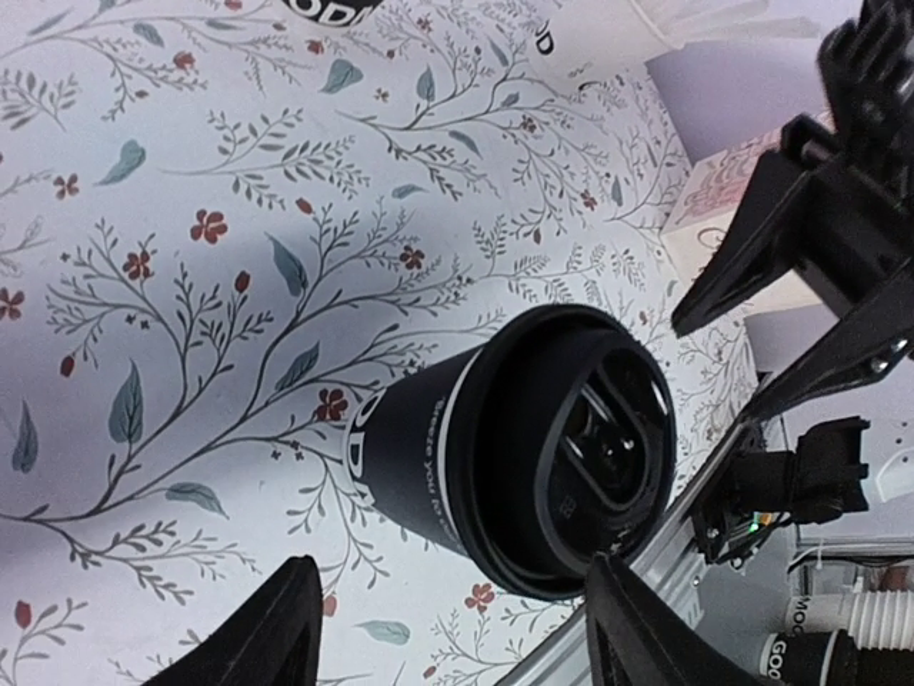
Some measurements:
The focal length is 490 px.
Relative to the jaws and in their own frame, the cup located at (521, 453) is 0.02 m to the right, 0.01 m up and 0.03 m forward.
